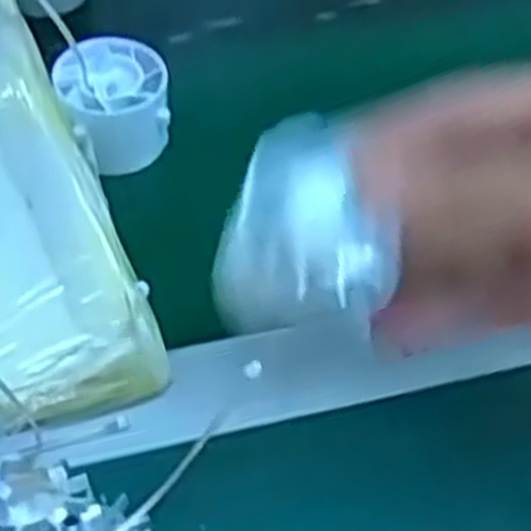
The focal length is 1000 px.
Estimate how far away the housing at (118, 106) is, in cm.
44.1
